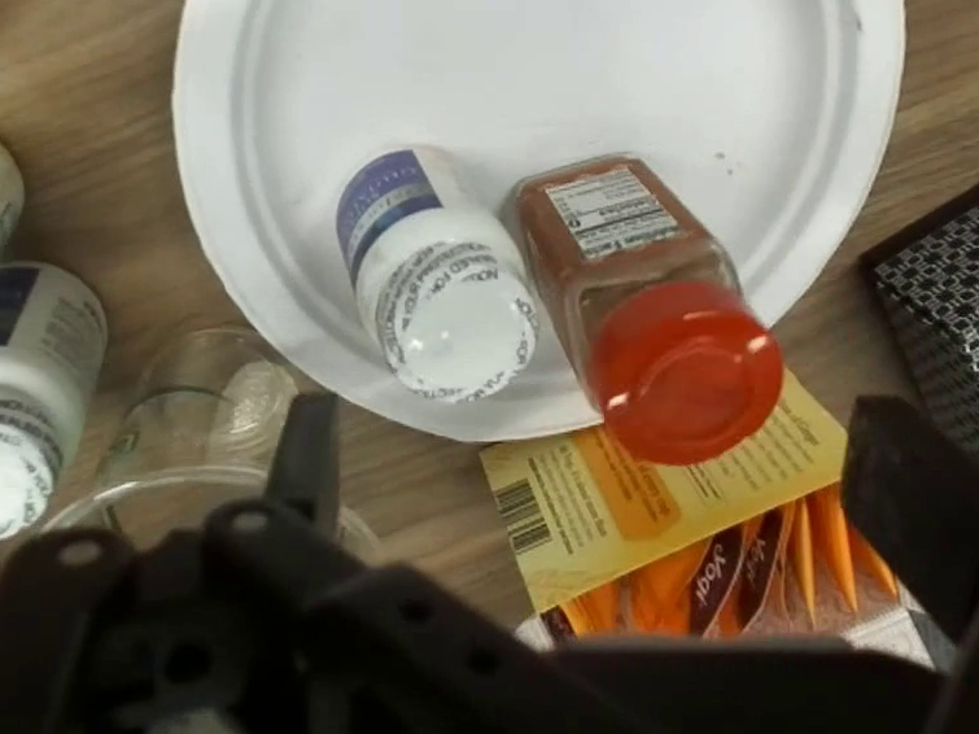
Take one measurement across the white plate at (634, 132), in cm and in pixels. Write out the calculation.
True span ≈ 21.6 cm
Endpoints: (176, 132), (887, 132)
Span in pixels = 887 - 176 = 711 px
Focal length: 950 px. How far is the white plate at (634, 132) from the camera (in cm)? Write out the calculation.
Depth = focal length * true span / span in pixels = 950 * 21.6 / 711 = 28.9 cm
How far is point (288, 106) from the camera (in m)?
0.282
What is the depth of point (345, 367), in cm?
30.8
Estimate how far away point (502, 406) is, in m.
0.326
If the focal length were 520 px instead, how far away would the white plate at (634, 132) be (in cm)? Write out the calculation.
Depth = focal length * true span / span in pixels = 520 * 21.6 / 711 = 15.8 cm
